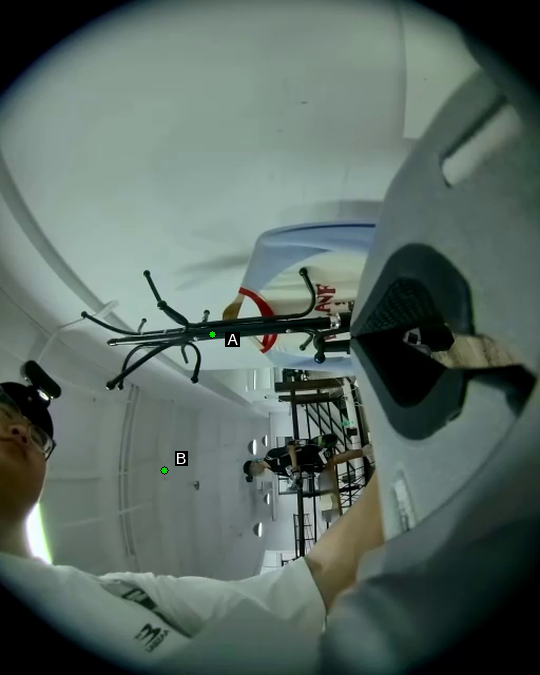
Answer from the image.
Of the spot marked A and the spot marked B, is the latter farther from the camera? yes
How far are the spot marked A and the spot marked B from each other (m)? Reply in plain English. The vector from the spot marked A to the spot marked B has a length of 3.70 metres.
